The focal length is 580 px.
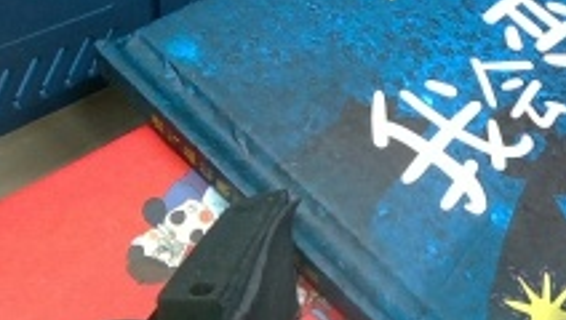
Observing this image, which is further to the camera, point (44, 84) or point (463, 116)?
point (44, 84)

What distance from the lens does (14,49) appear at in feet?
0.473

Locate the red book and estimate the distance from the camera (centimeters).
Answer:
(25, 265), 9.8 centimeters

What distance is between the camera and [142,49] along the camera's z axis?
0.386ft

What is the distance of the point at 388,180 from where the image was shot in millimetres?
101

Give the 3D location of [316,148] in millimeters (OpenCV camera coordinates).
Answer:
(6, -2, 105)

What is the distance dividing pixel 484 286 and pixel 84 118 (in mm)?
117

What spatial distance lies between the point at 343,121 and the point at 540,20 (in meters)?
0.070

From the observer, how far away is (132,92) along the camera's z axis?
0.115 m

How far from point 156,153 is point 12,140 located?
0.208ft

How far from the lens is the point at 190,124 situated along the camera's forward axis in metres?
0.109

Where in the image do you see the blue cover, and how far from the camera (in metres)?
[516, 49], 0.133 metres

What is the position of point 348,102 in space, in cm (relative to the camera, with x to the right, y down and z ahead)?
(1.3, -1.1, 11.3)

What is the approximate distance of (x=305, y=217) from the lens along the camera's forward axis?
0.097m

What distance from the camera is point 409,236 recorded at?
0.095 metres

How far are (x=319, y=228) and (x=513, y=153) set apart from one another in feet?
0.143

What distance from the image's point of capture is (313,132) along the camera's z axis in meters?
0.107

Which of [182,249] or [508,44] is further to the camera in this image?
[508,44]

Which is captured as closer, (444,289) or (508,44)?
(444,289)
